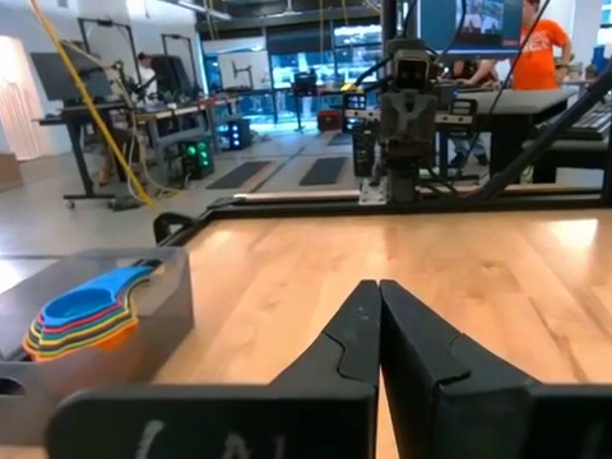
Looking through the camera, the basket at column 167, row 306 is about 16.0 in away.
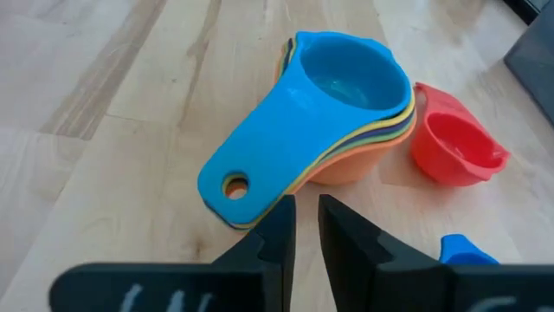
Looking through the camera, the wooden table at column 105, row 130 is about 6.5 in away.
